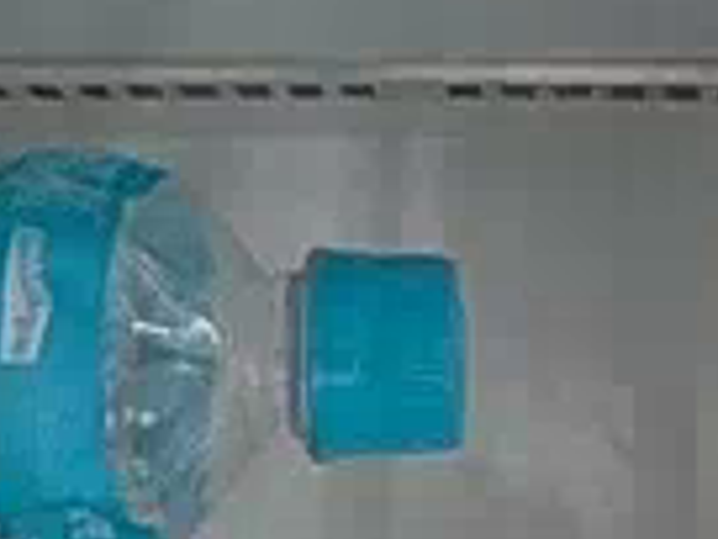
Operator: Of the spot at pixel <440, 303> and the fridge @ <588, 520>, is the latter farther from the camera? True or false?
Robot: true
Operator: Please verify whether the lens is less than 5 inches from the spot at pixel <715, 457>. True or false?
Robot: false
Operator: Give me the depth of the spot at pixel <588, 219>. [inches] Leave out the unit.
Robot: 12.4
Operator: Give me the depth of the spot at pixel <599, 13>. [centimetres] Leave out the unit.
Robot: 25.6
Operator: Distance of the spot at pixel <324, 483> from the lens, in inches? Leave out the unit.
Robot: 12.5
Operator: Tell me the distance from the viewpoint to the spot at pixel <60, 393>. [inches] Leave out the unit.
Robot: 5.7
